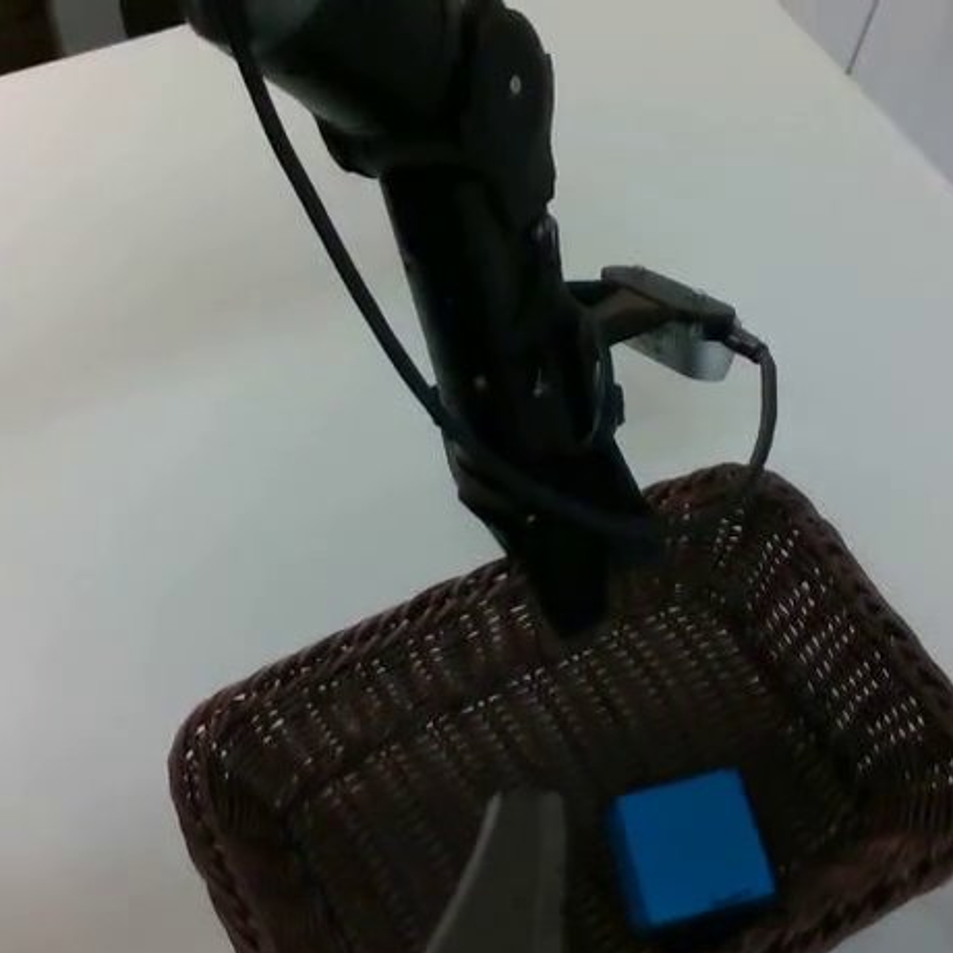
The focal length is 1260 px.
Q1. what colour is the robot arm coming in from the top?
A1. Black

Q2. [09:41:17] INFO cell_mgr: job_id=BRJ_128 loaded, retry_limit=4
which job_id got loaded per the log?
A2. The loaded job_id is BRJ_128.

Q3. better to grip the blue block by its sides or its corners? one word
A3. Sides

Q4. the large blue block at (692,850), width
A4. Roughly 6.1 cm.

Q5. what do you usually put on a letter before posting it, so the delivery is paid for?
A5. A postage stamp

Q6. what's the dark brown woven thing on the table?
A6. A wicker basket

